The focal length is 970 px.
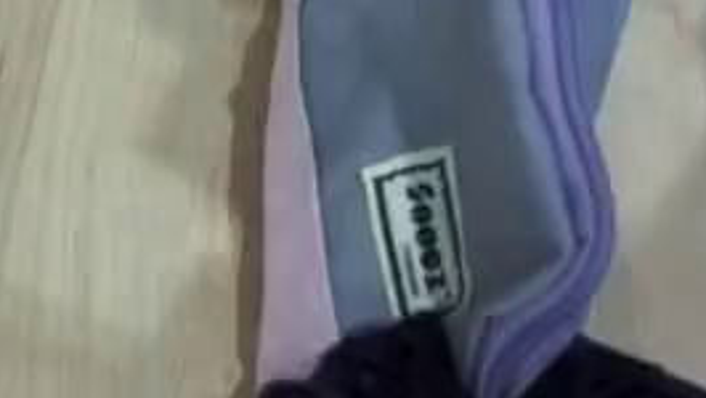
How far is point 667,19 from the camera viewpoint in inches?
14.35

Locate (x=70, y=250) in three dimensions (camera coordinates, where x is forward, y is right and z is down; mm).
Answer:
(236, -71, 13)

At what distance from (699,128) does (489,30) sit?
6.51 inches

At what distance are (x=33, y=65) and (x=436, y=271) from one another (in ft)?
0.42

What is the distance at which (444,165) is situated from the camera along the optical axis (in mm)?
206

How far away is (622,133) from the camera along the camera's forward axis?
0.33 meters

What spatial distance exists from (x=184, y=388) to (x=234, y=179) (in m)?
0.06

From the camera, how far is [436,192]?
205 mm

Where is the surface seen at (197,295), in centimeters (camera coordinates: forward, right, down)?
(24.4, -4.0, 2.5)

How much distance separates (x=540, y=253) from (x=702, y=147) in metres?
0.17

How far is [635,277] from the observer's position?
1.004 feet

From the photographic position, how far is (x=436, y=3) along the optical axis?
0.715 ft

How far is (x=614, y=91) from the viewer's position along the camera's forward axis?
0.34 meters

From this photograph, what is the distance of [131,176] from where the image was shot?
252mm

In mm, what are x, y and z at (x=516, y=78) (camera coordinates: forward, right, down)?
(201, 32, -24)

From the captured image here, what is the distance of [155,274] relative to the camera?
0.795ft
